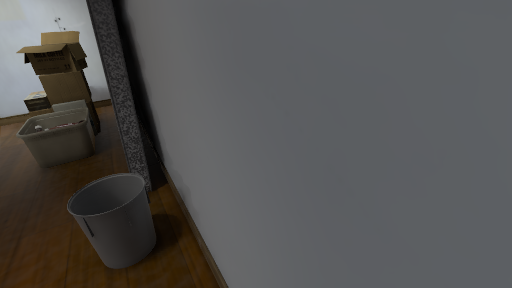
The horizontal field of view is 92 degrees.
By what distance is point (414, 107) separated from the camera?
5.03 inches

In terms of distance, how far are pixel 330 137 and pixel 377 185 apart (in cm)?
4.7

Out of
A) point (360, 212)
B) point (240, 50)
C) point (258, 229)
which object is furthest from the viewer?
point (258, 229)

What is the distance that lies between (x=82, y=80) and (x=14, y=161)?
0.73 meters

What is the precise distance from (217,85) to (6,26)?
10.033ft

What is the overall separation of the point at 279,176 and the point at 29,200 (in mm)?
1616

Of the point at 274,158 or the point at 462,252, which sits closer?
the point at 462,252

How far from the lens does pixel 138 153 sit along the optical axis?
1193 mm

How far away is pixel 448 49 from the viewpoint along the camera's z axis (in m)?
0.11

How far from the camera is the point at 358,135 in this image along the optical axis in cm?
16.4

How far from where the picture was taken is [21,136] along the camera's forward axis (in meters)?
1.47

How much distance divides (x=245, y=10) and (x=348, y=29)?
5.02 inches

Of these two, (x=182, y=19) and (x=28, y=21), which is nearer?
(x=182, y=19)

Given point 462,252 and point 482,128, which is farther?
point 462,252

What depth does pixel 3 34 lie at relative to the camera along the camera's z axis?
2245 mm

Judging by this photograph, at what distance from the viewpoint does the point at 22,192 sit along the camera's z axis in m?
1.37

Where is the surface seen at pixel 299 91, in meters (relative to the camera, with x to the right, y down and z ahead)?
(0.036, -0.043, 0.203)

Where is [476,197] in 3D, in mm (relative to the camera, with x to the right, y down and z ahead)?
(103, 25, 115)

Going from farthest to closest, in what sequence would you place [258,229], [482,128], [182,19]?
[182,19] → [258,229] → [482,128]

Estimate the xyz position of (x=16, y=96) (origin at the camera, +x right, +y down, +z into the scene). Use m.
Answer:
(-2.364, -0.469, 2.437)

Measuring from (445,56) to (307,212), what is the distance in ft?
0.57

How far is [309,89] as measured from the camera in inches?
7.57

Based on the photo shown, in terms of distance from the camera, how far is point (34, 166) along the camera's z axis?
163.9cm
